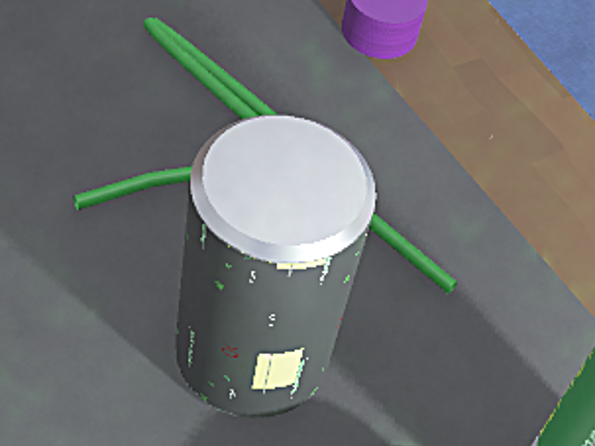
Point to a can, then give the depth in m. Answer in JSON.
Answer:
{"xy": [270, 262], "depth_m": 0.412}

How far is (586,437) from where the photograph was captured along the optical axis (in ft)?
1.383

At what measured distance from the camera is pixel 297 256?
1.351 feet

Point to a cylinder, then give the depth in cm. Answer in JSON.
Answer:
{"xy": [383, 12], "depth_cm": 62.5}

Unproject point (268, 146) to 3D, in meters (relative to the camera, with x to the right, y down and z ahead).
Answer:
(-0.011, -0.027, 0.435)

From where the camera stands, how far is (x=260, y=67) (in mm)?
626

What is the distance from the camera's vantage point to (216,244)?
0.418m

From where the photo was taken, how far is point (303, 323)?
17.60 inches

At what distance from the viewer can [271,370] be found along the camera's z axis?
0.471m

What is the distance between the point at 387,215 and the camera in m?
0.580

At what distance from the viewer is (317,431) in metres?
0.507

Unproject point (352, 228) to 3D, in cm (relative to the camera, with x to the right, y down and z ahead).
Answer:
(1.9, 0.2, 42.0)
